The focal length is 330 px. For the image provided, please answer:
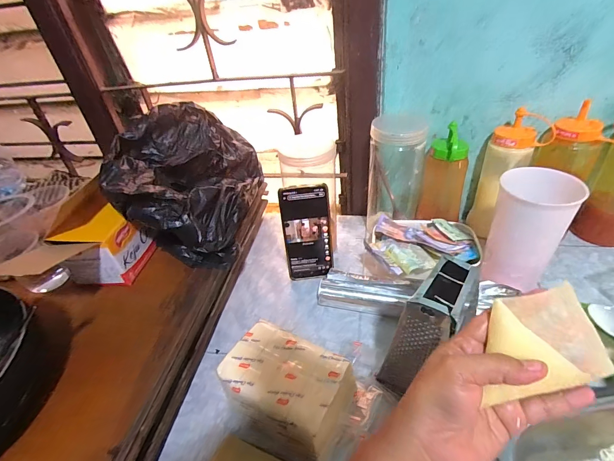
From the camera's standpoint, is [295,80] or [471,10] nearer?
[471,10]

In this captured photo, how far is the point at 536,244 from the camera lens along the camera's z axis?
0.425 metres

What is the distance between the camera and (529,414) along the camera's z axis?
0.236 meters

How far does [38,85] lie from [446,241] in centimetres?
100.0

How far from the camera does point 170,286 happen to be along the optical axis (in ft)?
1.549

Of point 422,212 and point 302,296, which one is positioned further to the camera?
point 422,212

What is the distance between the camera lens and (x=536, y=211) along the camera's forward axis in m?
0.404

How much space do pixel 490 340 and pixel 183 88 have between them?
725 mm

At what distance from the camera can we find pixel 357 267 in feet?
1.897

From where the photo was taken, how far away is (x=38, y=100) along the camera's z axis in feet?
2.196

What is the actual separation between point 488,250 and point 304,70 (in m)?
0.448

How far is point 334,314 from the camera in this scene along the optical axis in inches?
20.06

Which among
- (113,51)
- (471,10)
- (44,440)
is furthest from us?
(113,51)

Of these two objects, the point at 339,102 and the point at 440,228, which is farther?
the point at 339,102

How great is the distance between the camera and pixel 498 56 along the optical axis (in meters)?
0.496

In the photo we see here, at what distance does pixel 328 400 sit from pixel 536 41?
559mm

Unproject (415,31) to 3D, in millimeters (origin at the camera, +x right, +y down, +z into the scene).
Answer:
(163, -297, 491)

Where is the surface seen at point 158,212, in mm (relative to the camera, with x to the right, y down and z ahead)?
(-193, -23, 424)

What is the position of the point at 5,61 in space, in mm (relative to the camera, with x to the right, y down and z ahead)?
(-654, -366, 712)

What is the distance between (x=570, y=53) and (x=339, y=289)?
0.481 m

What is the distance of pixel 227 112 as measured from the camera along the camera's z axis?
2.302ft

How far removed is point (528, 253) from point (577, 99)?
0.275 metres

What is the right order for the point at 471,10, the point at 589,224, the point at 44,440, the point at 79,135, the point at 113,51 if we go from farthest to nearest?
1. the point at 79,135
2. the point at 113,51
3. the point at 589,224
4. the point at 471,10
5. the point at 44,440
